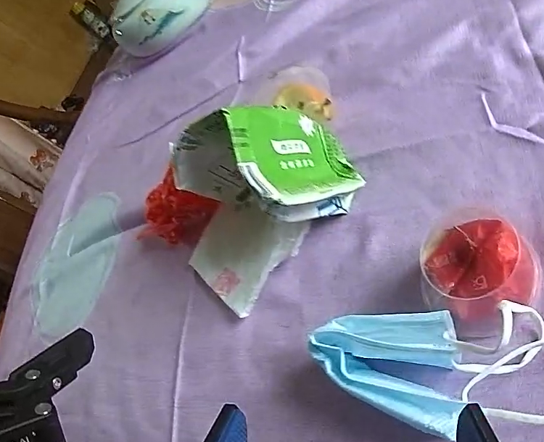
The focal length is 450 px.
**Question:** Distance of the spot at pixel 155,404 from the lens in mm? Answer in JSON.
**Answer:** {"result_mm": 263}

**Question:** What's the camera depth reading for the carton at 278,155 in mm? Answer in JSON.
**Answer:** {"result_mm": 217}

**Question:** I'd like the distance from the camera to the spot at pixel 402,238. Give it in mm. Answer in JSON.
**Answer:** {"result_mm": 220}

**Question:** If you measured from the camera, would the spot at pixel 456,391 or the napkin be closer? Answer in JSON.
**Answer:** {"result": "spot at pixel 456,391"}

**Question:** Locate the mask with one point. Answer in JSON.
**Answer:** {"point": [389, 357]}

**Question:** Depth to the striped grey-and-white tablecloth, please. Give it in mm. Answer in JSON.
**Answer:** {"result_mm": null}

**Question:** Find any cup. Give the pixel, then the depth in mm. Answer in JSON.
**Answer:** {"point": [479, 259], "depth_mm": 165}

